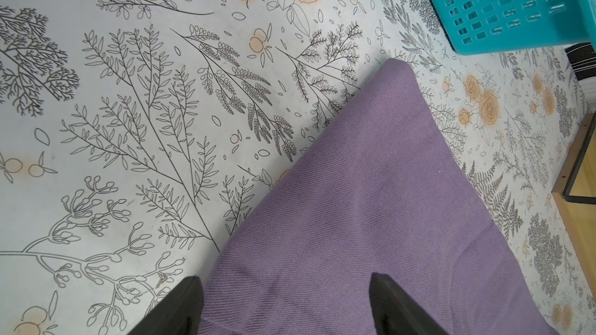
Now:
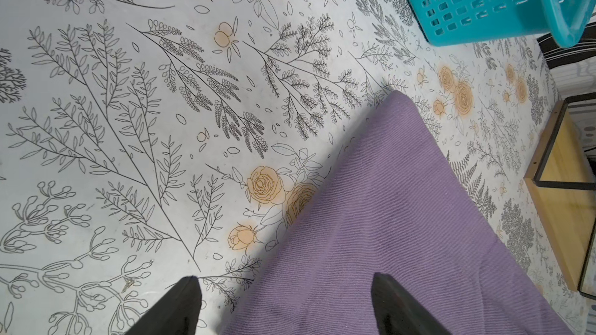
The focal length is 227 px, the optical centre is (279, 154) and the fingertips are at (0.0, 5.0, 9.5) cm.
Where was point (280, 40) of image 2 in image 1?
[311, 46]
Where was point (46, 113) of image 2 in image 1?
[95, 111]
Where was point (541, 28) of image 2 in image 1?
[578, 37]
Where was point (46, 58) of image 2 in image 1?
[97, 60]
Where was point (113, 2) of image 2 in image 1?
[158, 9]
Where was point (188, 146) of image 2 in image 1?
[222, 147]
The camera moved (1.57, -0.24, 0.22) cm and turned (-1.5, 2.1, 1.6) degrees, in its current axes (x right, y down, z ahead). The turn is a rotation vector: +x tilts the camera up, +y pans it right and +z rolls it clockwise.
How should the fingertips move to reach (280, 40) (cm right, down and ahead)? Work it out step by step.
Match in image 1: (311, 46)
Lens distortion: small
Without the rotation = (311, 46) rotated by (1.5, -2.1, -1.6) degrees = (300, 38)
Shift in x = 300 - 280 = 20 px
Pixels from centre = 300 - 279 = 21 px
Depth = (focal length * move right - pixels from centre * move ahead) / shift = (227 * 1.57 - 21 * 0.22) / 20 = (356.39 - 4.62) / 20 = 351.77 / 20 = 17.6 cm
Right of the camera ~ 0.1 cm
Down from the camera ~ -8.3 cm
From the fingertips = (right, down, depth) - fingertips = (0.1, -8.3, 17.6) - (0.0, 5.0, 9.5) = (0.1, -13.3, 8.1) cm
Between the fingers? no
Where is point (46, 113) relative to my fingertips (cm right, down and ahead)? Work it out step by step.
Match in image 1: (95, 111)
Lens distortion: small
Without the rotation = (95, 111) rotated by (1.5, -2.1, -1.6) degrees = (79, 109)
Shift in x = 79 - 46 = 33 px
Pixels from centre = 79 - 279 = -200 px
Depth = (focal length * move right - pixels from centre * move ahead) / shift = (227 * 1.57 - (-200) * 0.22) / 33 = (356.39 - (-44)) / 33 = 400.39 / 33 = 12.1 cm
Right of the camera = (x - centre x) * depth / focal length = (46 - 279) * 12.1 / 227 = -12.4 cm
Down from the camera = (y - centre y) * depth / focal length = (113 - 154) * 12.1 / 227 = -2.2 cm
From the fingertips = (right, down, depth) - fingertips = (-12.4, -2.2, 12.1) - (0.0, 5.0, 9.5) = (-12.4, -7.2, 2.6) cm
Between the fingers? no
